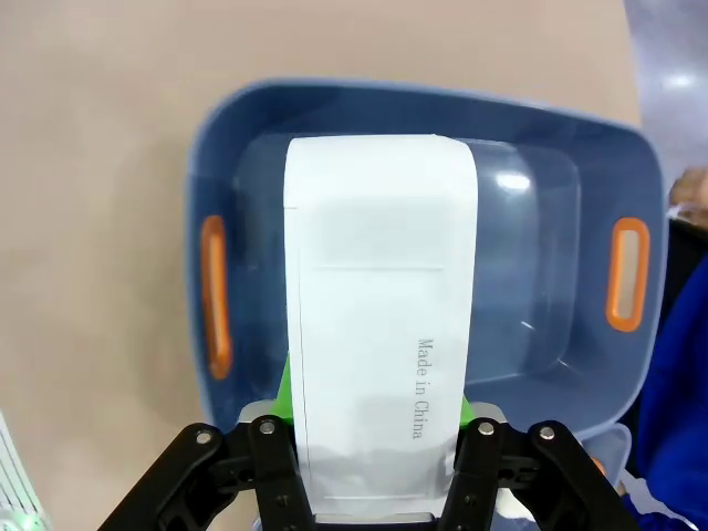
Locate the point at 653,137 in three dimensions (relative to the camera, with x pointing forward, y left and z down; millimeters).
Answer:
(1295, -1269, -578)

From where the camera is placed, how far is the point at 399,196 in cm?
8.4

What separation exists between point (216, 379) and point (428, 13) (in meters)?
0.282

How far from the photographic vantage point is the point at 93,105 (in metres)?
0.218

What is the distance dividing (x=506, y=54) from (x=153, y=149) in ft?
0.883

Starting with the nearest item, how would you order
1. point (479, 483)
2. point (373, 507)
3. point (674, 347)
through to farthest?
point (479, 483) → point (373, 507) → point (674, 347)

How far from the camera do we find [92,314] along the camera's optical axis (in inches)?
9.51

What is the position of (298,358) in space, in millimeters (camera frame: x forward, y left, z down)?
(93, 13, 20)

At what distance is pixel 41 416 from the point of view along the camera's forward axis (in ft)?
0.798

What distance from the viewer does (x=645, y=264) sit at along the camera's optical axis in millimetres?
227

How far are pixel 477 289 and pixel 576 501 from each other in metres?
0.215

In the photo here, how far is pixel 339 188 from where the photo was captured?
84mm

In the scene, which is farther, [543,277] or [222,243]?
[543,277]

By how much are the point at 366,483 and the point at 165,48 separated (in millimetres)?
278

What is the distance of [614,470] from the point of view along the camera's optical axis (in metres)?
0.251

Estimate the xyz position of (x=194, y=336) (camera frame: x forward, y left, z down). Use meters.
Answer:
(0.161, 0.069, 0.027)

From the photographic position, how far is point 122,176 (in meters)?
0.232

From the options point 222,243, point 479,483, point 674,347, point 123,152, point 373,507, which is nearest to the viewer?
point 479,483

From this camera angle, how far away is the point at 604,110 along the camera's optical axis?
290 millimetres

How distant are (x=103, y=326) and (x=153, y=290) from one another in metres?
0.050

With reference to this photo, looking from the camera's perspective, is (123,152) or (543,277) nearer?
(123,152)

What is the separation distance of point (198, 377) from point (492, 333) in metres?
0.213
